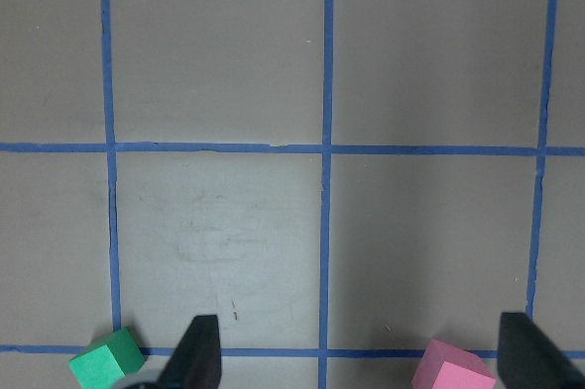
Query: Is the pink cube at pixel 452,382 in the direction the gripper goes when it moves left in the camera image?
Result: no
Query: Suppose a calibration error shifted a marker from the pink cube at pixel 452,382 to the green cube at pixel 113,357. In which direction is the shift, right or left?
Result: left
